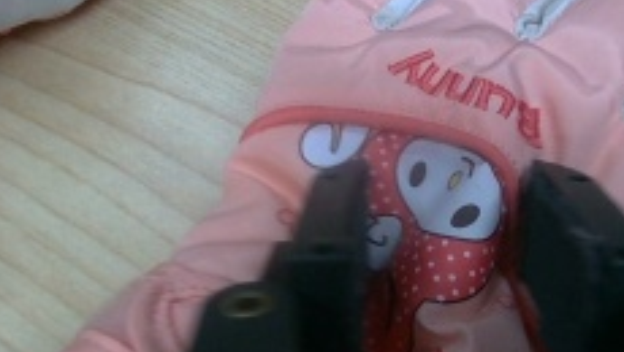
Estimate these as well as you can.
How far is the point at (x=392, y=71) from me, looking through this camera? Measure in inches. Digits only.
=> 4
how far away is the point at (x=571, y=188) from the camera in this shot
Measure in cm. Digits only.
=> 8
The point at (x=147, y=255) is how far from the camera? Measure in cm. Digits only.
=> 13
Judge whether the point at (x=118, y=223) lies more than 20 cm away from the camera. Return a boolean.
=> false
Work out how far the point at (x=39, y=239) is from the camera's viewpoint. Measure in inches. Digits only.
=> 5
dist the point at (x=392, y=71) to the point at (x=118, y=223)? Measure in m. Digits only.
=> 0.07
